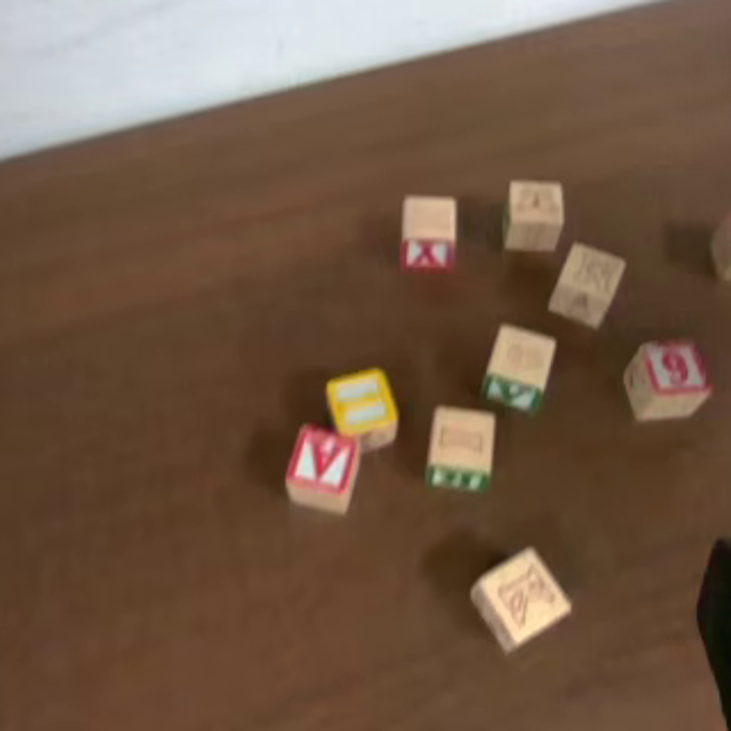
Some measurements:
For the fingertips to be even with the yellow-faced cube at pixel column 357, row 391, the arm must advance 10.0 in.
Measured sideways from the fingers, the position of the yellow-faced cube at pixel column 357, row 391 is 0.3 in right.
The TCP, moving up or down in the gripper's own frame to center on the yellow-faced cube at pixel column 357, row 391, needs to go 5.0 in down.
